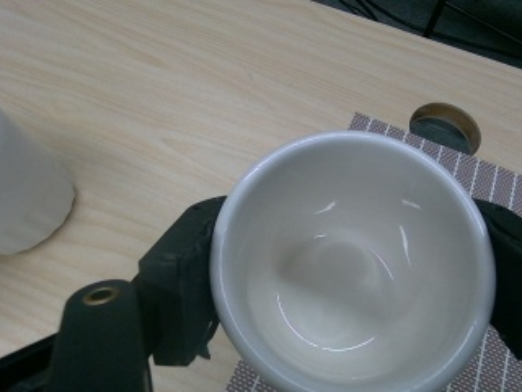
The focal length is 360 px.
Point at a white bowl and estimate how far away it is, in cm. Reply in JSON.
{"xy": [353, 265], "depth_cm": 10.4}
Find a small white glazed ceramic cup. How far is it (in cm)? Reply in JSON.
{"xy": [20, 185], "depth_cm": 16.4}
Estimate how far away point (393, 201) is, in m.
0.095
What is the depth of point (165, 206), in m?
0.211
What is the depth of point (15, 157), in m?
0.160
